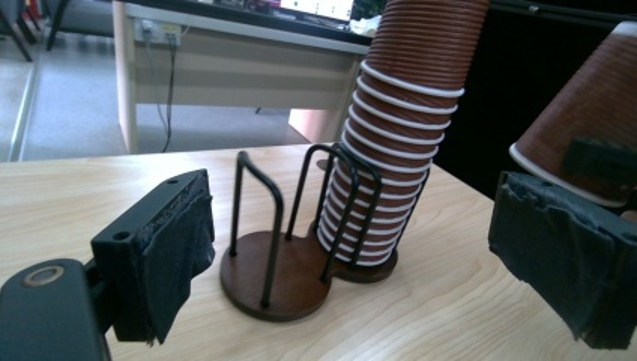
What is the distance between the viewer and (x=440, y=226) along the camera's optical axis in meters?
0.470

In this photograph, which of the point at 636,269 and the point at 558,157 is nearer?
the point at 636,269

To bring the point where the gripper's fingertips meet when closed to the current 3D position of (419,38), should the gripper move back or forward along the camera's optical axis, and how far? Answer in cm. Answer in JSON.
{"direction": "forward", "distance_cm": 12.0}

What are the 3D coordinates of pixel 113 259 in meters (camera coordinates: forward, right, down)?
(0.062, -0.039, 0.015)

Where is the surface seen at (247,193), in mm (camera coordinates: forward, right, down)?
(431, -94, 17)

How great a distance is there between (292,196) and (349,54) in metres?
1.582

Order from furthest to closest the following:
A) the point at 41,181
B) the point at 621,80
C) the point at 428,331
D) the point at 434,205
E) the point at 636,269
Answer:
the point at 434,205 > the point at 41,181 > the point at 428,331 > the point at 621,80 > the point at 636,269

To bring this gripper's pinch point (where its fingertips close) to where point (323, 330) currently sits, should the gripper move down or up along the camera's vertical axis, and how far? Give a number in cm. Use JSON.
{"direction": "down", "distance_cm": 12.1}

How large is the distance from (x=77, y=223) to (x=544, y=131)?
16.86 inches

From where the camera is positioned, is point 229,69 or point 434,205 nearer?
point 434,205

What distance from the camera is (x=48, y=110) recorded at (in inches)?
72.98

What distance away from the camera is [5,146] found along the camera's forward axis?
147.1 cm

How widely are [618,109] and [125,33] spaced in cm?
150.6

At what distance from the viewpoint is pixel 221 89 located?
61.31 inches

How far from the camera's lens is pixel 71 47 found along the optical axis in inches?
116.71

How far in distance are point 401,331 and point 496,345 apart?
9.4 centimetres

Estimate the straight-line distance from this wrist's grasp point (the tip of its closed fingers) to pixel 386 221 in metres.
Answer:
0.204

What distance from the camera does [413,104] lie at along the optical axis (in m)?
0.249

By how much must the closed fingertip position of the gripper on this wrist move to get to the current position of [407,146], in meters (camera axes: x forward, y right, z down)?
(0.155, 0.064, -0.035)

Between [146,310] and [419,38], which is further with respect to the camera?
[419,38]

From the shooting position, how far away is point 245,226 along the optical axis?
373mm

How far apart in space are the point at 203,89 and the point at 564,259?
1.612 meters

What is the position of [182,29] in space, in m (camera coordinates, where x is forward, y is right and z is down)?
(1.326, -0.556, -0.619)

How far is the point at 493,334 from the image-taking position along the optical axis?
0.317 metres

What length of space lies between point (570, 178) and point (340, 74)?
5.779 feet

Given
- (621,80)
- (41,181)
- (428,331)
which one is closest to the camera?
(621,80)

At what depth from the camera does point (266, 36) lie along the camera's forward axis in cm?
149.9
